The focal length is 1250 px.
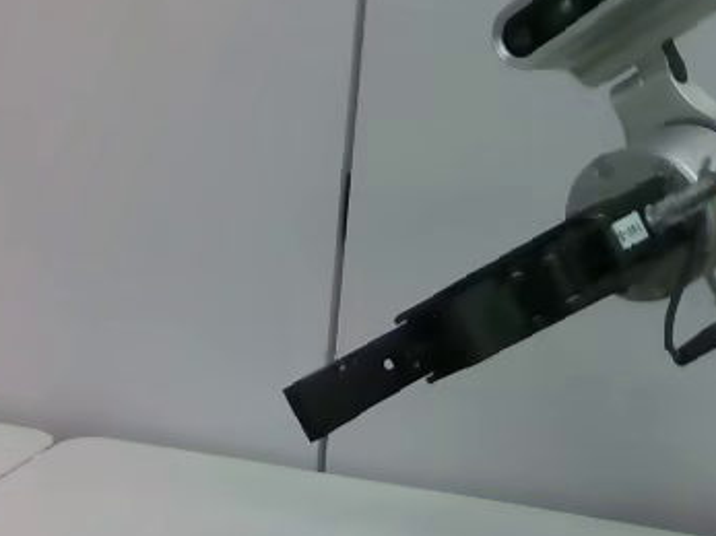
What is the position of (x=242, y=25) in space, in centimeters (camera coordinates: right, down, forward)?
(-7.2, -15.3, 81.5)

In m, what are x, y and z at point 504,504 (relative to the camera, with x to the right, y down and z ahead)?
(0.097, 0.157, 0.821)

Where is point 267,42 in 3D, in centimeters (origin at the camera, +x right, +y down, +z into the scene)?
(-5.7, -14.2, 81.4)

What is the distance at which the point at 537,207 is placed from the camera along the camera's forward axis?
800 mm

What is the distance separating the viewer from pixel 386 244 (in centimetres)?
82.3

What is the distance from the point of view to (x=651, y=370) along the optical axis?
80.3 centimetres

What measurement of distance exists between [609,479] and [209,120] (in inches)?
13.88

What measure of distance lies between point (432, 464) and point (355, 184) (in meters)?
0.195

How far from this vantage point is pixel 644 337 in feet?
2.625

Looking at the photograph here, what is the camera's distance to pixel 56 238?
0.867m

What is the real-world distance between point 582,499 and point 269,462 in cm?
21.6

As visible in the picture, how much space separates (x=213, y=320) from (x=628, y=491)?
30.1 cm

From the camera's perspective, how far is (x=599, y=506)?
821 millimetres

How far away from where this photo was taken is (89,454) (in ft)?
2.776

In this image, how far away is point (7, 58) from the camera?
2.788 ft

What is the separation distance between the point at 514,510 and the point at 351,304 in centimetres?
17.4

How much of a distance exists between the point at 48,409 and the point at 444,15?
38.6 centimetres

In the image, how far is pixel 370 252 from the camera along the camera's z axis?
32.52 inches
